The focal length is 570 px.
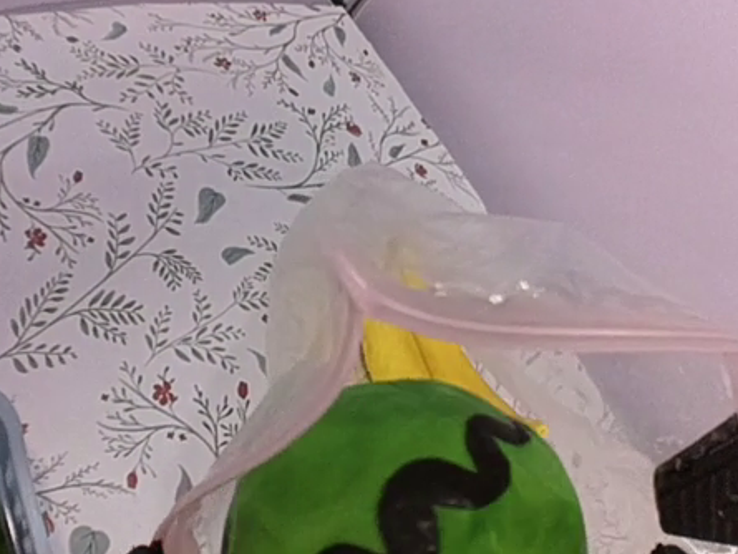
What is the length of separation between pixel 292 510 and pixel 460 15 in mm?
568

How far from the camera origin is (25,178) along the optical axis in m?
0.289

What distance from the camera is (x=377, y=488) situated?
8.7 cm

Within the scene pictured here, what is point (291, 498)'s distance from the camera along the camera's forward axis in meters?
0.092

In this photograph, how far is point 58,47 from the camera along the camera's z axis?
1.119ft

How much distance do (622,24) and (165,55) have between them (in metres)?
0.397

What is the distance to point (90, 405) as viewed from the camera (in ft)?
0.852

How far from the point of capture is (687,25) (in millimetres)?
412

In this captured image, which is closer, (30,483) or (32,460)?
(30,483)

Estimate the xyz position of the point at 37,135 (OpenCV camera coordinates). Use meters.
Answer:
(-0.207, -0.089, 0.305)

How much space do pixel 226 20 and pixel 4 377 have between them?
352 mm

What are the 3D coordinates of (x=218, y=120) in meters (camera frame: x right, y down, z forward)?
(-0.112, -0.115, 0.397)

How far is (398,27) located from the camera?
1.972ft

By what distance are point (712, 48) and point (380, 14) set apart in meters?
0.366

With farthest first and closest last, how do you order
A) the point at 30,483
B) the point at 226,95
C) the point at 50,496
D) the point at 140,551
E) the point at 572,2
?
the point at 572,2 > the point at 226,95 > the point at 50,496 > the point at 30,483 > the point at 140,551

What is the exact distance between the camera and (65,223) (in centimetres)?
29.4

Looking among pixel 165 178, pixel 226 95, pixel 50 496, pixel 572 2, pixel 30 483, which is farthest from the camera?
pixel 572 2

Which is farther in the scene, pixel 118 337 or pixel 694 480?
pixel 118 337

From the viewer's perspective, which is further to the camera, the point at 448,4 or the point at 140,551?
the point at 448,4

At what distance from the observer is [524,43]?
1.699 ft

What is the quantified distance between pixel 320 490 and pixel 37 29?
401 millimetres

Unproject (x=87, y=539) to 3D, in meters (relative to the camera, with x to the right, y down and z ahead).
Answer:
(-0.136, 0.123, 0.226)
